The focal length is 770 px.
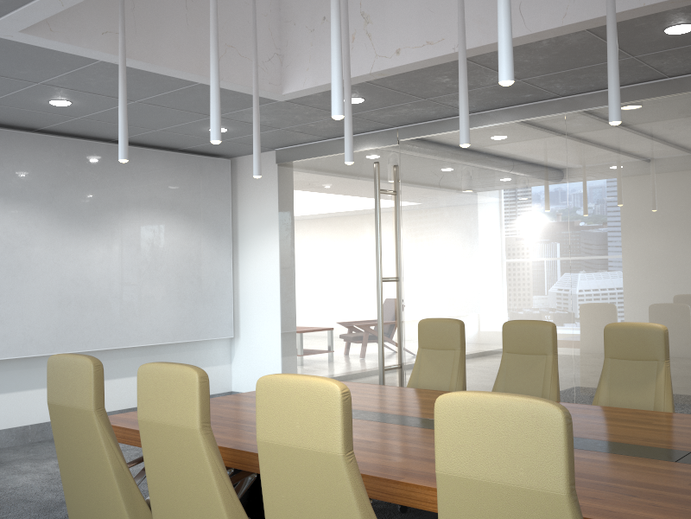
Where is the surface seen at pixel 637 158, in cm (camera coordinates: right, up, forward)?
(271, 94, 724)

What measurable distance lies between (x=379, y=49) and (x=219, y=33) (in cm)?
139

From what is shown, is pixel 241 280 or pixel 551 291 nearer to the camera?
pixel 551 291

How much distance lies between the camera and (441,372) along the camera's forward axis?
643 cm

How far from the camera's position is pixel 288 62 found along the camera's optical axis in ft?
23.3

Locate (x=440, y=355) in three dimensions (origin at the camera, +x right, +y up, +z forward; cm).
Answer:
(79, -81, 648)

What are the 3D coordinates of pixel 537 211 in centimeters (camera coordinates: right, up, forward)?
(195, 49, 786)

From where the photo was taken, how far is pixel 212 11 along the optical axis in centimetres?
477

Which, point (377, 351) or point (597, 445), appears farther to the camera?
point (377, 351)

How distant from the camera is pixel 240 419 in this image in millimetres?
4787

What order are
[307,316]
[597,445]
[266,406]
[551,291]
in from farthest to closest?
[307,316] > [551,291] > [597,445] > [266,406]

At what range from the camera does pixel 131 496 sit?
148 inches

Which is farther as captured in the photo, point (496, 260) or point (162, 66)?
point (496, 260)

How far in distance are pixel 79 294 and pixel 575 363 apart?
18.0ft

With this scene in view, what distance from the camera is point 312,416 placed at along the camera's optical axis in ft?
9.10

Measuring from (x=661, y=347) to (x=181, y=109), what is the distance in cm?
494

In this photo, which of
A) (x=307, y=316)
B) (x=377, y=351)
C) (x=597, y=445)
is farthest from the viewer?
(x=307, y=316)

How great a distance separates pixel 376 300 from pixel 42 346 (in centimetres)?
383

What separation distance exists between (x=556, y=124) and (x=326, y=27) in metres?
2.56

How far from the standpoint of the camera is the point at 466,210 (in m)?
8.37

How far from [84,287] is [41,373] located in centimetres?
107

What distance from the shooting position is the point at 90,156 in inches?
351

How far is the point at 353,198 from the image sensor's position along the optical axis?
369 inches
